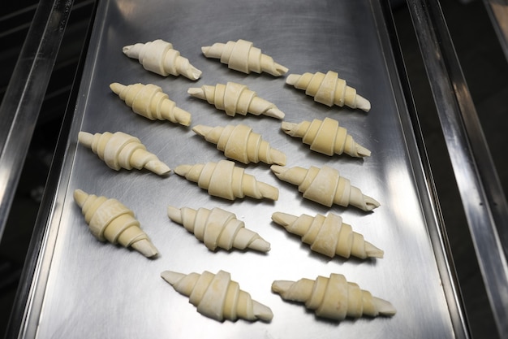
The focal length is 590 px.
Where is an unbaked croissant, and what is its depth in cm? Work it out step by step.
Pixel: (333, 297)
Edges: (272, 284), (395, 310)
Apparent span = √((395 − 272)² + (310 − 284)²) = 126 px
Real span ≈ 12.8 cm
Distance from the camera = focal length × real span / apparent span = 590 × 12.8 / 126 = 59.9 cm
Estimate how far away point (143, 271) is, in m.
0.65
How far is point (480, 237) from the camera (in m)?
0.57
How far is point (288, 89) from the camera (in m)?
0.75
